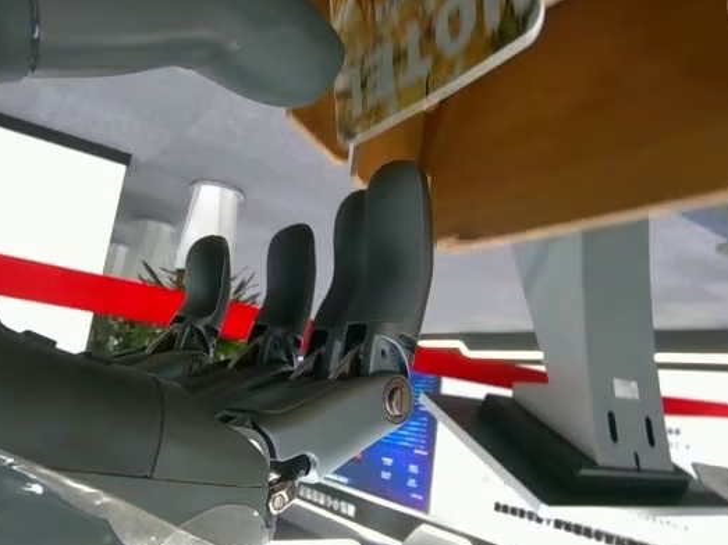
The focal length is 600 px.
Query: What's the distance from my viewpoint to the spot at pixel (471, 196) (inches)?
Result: 6.3 inches
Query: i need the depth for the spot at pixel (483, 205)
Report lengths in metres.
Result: 0.156 metres
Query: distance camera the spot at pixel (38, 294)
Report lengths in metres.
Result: 0.682 metres
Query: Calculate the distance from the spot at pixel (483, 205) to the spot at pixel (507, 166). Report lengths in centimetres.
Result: 1.1 centimetres
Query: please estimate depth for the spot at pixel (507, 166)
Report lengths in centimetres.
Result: 15.4 centimetres
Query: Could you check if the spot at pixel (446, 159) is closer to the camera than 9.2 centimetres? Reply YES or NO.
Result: NO
